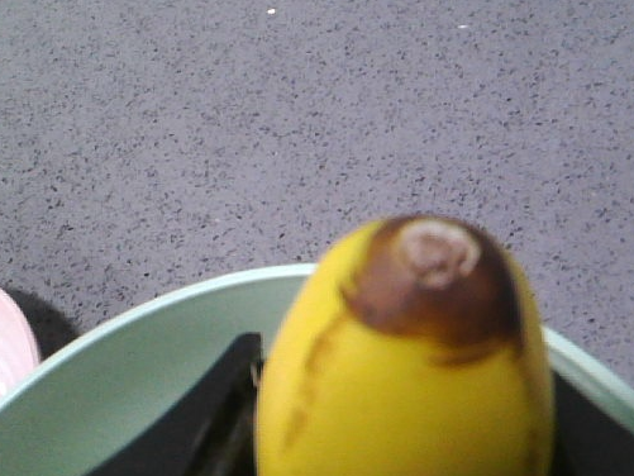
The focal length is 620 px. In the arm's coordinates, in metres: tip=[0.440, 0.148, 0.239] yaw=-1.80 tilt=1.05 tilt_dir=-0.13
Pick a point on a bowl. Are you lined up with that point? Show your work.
Bowl: at (115, 379)
Where the gripper would land, going straight down: (379, 376)
Gap right in the image ~ -0.078 m
Gap up in the image ~ 0.022 m
Image right, in the arm's axes = (cos(yaw), sin(yaw)) = (cos(-1.80), sin(-1.80)) = (-0.227, -0.974)
Image up, in the arm's axes = (-sin(yaw), cos(yaw)) = (0.974, -0.227)
Move = gap right * image right + gap up * image up = -0.078 * (-0.227, -0.974) + 0.022 * (0.974, -0.227) = (0.039, 0.071) m
Target = tip + move = (0.440, 0.148) + (0.039, 0.071) = (0.479, 0.219) m
Distance to move = sqrt(0.039**2 + 0.071**2) = 0.081 m
Lined up (within 0.02 m)? 0.081 >= 0.02, so no
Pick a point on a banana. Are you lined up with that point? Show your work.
Banana: at (405, 398)
Where the gripper would land, going straight down: (379, 376)
Gap right in the image ~ 0.010 m
Gap up in the image ~ -0.021 m
Image right, in the arm's axes = (cos(yaw), sin(yaw)) = (cos(-1.80), sin(-1.80)) = (-0.227, -0.974)
Image up, in the arm's axes = (-sin(yaw), cos(yaw)) = (0.974, -0.227)
Move = gap right * image right + gap up * image up = 0.010 * (-0.227, -0.974) + (-0.021) * (0.974, -0.227) = (-0.023, -0.005) m
Target = tip + move = (0.440, 0.148) + (-0.023, -0.005) = (0.417, 0.143) m
Distance to move = sqrt((-0.023)**2 + (-0.005)**2) = 0.024 m
Lined up (within 0.02 m)? 0.024 >= 0.02, so no
